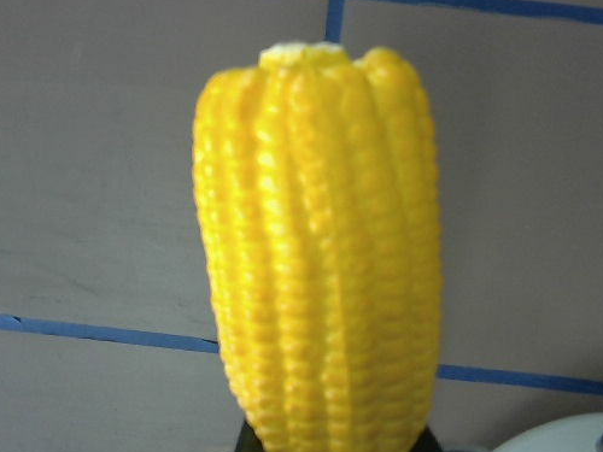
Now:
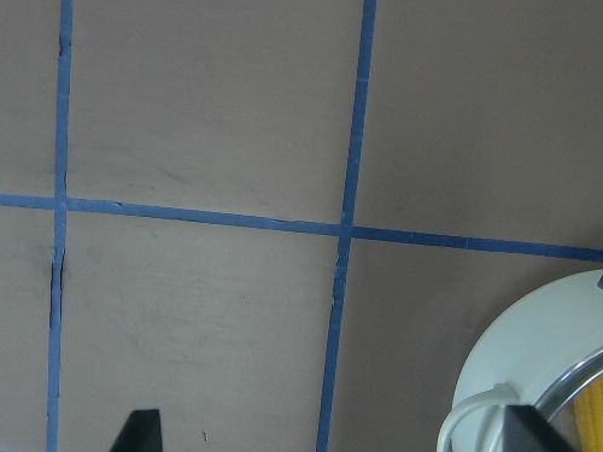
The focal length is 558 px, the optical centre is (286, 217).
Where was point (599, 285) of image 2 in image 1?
[599, 448]
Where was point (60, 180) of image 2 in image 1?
out of view
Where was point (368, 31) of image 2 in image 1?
hidden
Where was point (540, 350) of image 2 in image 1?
out of view
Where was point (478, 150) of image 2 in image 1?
[453, 262]
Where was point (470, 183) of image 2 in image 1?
[444, 302]
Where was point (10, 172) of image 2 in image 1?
out of view
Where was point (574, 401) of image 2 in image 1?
out of view
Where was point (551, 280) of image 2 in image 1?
[538, 415]
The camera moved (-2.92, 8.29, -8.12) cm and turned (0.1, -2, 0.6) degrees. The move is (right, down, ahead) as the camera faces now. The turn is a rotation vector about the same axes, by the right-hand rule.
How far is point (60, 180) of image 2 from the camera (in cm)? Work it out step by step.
In image 1: out of view, so can't triangulate
Depth ≈ 46.6 cm
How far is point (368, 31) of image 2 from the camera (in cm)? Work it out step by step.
In image 1: hidden, so can't triangulate
Depth ≈ 43.5 cm
